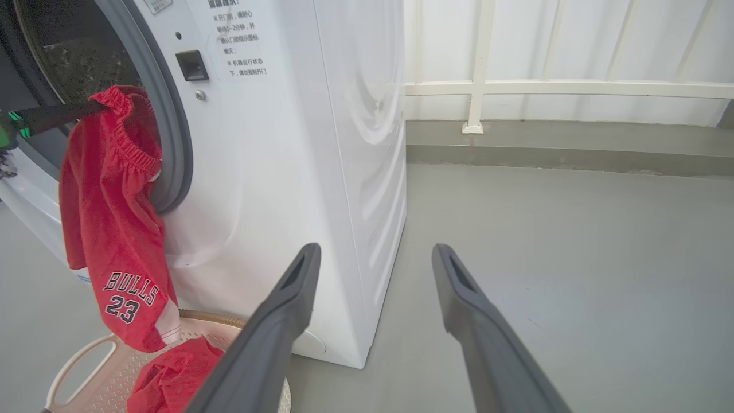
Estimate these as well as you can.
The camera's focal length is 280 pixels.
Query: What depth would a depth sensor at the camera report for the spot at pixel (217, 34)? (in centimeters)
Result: Its depth is about 17.5 centimetres.
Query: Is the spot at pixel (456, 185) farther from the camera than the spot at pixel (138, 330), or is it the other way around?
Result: The spot at pixel (456, 185) is further away.
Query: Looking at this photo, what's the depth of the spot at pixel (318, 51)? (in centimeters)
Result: About 20.8 centimetres.
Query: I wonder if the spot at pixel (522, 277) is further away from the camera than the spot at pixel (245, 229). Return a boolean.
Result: true
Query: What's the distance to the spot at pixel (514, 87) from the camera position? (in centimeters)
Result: Around 84.4 centimetres.
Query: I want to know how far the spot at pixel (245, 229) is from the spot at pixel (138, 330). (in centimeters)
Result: roughly 17.7 centimetres
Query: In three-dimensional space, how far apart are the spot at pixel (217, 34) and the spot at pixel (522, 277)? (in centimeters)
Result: Roughly 61.9 centimetres in a straight line.
